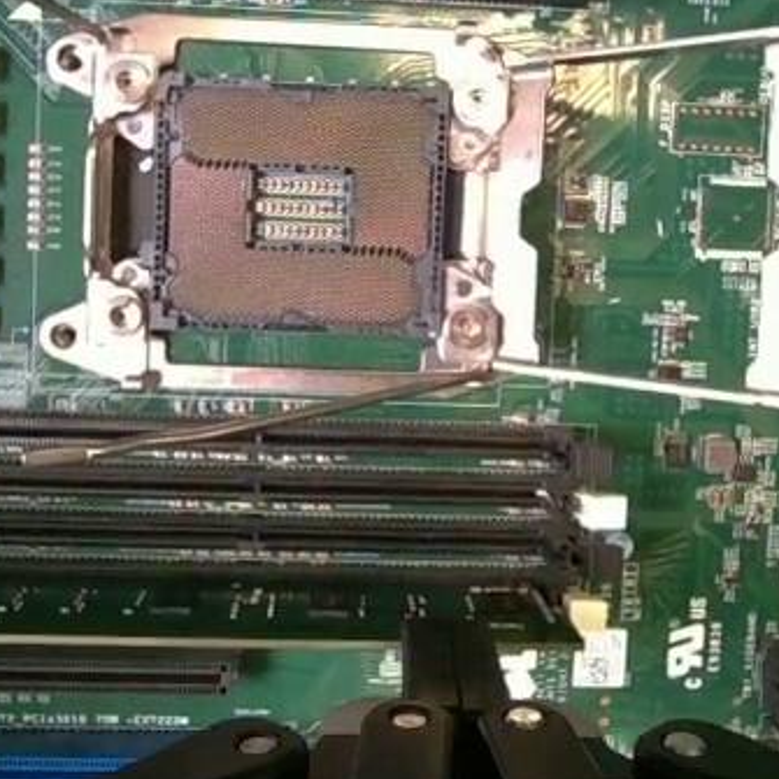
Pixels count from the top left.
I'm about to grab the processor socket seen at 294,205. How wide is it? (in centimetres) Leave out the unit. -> 5.8
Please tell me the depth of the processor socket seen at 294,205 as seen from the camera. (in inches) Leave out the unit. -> 7.5
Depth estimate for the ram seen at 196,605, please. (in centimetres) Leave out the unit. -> 17.6
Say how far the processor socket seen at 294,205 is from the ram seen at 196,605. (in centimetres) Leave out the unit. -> 8.1
